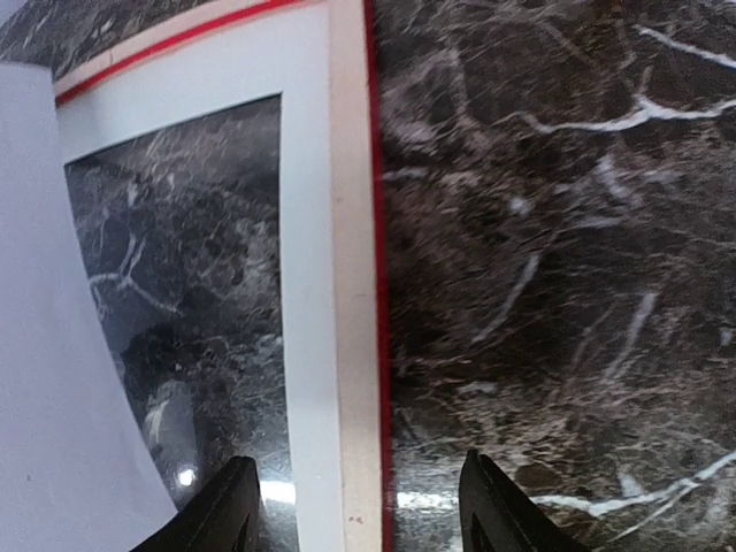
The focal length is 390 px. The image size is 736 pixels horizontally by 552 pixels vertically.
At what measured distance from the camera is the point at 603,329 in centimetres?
13.2

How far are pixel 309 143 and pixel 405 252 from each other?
0.205 feet

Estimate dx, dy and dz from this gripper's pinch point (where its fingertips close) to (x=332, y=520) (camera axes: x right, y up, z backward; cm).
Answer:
(-1.1, -5.4, -5.5)

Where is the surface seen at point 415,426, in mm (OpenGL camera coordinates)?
(23, -60, -149)

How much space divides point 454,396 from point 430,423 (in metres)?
0.015

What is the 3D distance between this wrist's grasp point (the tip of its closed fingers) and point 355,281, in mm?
67

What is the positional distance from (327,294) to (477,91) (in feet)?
0.350

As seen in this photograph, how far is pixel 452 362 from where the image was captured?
0.147 metres

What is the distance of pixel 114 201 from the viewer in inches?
7.79

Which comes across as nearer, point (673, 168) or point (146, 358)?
point (673, 168)

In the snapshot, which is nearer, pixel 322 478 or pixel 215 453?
pixel 322 478

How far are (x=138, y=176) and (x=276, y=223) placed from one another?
0.097 metres

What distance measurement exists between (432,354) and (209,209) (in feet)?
0.399

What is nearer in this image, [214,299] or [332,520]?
[332,520]

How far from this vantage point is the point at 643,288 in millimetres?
128

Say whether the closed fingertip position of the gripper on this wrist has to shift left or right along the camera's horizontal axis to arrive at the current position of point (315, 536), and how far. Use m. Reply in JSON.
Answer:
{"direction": "left", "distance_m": 0.019}

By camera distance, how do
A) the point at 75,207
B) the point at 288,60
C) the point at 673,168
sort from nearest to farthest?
the point at 673,168 → the point at 288,60 → the point at 75,207

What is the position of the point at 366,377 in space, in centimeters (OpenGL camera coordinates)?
(0.3, -3.5, -13.5)

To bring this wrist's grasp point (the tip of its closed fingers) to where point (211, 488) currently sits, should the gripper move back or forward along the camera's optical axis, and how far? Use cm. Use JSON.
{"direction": "back", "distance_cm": 2.0}

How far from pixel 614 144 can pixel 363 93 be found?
0.347 ft

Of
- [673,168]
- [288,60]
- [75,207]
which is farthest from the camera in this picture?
[75,207]

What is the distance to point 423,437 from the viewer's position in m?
0.148

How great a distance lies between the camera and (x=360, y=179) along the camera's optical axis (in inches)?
5.50

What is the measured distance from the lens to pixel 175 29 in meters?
0.174

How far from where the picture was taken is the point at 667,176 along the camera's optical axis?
127 millimetres

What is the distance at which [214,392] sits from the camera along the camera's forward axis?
0.173 m

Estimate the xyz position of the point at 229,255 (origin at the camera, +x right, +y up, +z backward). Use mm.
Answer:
(-59, 10, -174)
